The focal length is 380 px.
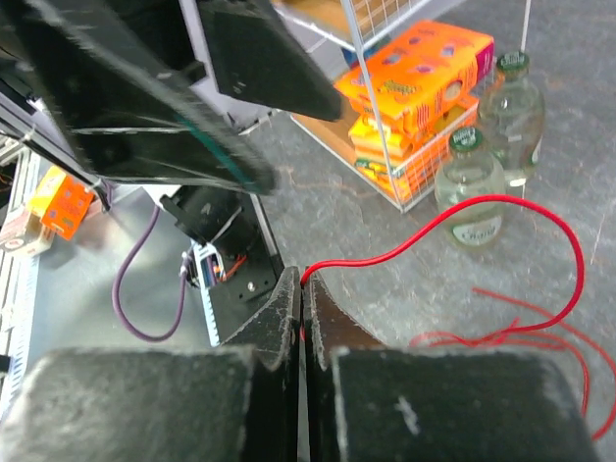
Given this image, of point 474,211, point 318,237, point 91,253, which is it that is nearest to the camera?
point 474,211

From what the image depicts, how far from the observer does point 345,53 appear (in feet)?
1.93

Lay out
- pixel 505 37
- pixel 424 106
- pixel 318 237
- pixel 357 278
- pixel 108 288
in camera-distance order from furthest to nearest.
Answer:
pixel 108 288 → pixel 505 37 → pixel 318 237 → pixel 357 278 → pixel 424 106

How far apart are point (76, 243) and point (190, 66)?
0.67 meters

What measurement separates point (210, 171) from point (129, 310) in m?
0.53

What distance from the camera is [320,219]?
1.793 ft

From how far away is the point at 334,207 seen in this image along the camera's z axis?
1.793 feet

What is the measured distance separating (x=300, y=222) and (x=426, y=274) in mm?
194

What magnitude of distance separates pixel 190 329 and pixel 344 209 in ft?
0.90

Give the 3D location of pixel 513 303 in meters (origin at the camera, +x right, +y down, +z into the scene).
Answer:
(0.214, 0.076, 0.398)

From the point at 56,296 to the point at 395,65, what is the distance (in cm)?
67.5

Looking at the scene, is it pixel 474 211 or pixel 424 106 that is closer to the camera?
pixel 474 211

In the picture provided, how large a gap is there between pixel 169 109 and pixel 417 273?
1.243 ft

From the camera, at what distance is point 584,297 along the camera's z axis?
0.38m

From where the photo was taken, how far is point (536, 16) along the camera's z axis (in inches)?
22.86

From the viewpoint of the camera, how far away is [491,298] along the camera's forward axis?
0.41 meters

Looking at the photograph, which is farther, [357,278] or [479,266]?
[357,278]

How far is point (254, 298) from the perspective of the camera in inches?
20.43

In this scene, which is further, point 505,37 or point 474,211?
point 505,37

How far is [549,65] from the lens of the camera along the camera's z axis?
0.53m

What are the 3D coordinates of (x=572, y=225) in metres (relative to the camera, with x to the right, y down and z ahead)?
(0.287, -0.006, 0.413)

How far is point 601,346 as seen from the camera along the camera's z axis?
0.35 meters

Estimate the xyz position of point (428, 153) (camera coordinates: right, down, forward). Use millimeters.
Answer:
(141, -91, 450)
